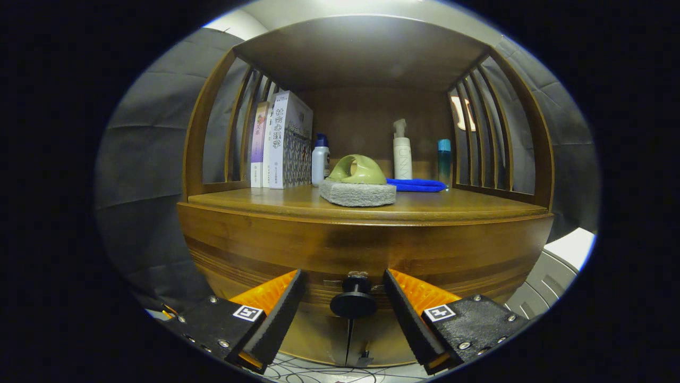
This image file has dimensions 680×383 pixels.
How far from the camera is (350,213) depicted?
151 mm

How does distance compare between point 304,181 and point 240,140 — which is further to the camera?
point 304,181

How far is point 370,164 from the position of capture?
185 millimetres

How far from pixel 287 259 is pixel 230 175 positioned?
25.4 centimetres

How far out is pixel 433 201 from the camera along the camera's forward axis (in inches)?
7.72

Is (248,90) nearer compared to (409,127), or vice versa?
(248,90)

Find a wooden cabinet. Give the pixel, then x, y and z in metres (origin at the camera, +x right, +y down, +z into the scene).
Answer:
(366, 249), at (0.019, 0.049, 0.140)

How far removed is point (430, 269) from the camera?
136 mm

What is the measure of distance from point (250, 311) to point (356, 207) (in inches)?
5.26

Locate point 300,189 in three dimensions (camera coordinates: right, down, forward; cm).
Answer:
(-8.1, -2.0, 31.9)

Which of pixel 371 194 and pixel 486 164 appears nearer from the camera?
pixel 371 194

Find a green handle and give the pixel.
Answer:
[356, 170]

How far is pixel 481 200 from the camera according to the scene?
0.21 meters

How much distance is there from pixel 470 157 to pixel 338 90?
1.487 ft

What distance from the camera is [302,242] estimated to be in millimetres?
146

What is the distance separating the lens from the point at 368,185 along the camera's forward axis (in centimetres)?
16.3

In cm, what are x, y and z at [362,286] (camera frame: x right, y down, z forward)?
(1.5, 8.5, 12.9)

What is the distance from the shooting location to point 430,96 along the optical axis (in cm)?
41.8

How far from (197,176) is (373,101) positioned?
50.7 centimetres
